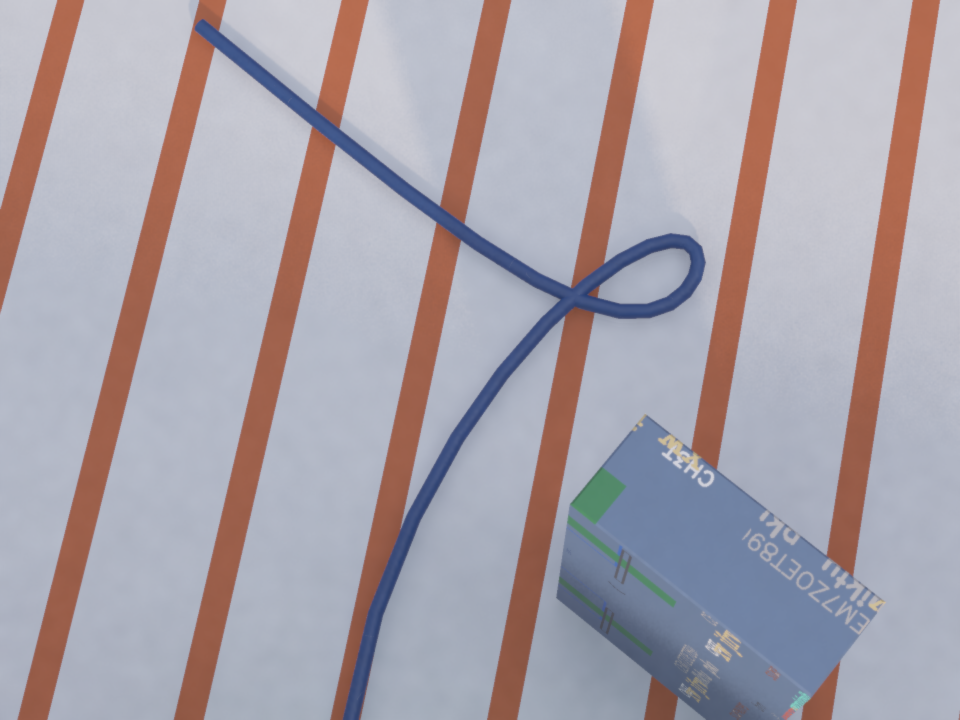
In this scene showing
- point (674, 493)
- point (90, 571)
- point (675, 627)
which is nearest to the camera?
point (674, 493)

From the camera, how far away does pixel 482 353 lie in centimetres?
88.0

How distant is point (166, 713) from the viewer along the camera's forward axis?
84.2 cm

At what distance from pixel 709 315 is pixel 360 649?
0.646ft

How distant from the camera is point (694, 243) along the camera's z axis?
0.886 metres

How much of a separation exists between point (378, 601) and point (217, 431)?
0.097 m

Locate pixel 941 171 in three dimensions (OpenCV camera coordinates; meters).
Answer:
(0.193, -0.079, 0.900)

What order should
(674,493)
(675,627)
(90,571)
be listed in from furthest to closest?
(90,571), (675,627), (674,493)

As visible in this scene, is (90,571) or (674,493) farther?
(90,571)

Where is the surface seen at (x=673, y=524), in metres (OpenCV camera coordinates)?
(0.061, 0.052, 0.679)

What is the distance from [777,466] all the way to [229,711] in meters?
0.238

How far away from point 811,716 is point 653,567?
194mm

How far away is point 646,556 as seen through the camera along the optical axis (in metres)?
0.676

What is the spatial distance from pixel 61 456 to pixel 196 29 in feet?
0.627

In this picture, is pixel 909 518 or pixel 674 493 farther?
pixel 909 518

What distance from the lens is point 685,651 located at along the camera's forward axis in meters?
0.750

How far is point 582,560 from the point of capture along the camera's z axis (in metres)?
0.745

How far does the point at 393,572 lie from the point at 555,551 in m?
0.065

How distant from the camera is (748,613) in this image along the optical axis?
67.1 cm

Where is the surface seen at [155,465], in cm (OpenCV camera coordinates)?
(-13.1, 4.2, 86.9)

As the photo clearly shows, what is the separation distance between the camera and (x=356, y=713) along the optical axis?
0.835 m

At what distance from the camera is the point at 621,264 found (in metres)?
0.885
